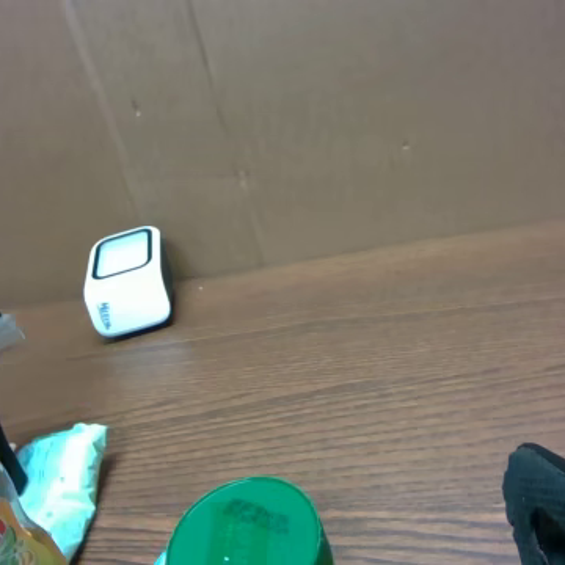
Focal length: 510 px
1. To reach where the green-lidded jar sits, must the pale green packet move closer to the camera or farther from the camera?
(A) farther
(B) closer
B
2. Does the pale green packet have to be pushed rightward to align with the gripper, assuming the gripper remains in place?
(A) No
(B) Yes
B
3. Left or right: which way does the green-lidded jar travel to reach the pale green packet in this shot?
(A) right
(B) left
B
